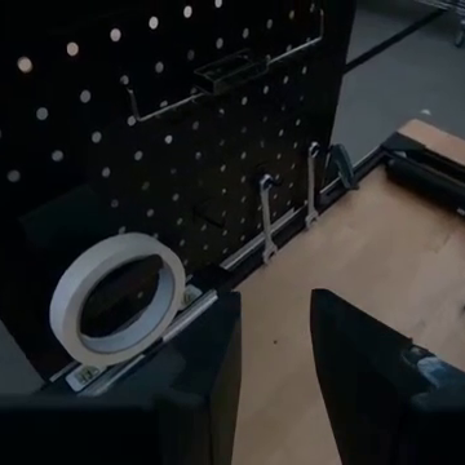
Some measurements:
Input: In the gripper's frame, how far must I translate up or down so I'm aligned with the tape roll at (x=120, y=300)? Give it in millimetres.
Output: down 90 millimetres
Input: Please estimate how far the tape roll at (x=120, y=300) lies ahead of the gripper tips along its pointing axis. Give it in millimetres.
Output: around 169 millimetres
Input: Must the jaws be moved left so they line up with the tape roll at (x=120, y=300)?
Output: yes
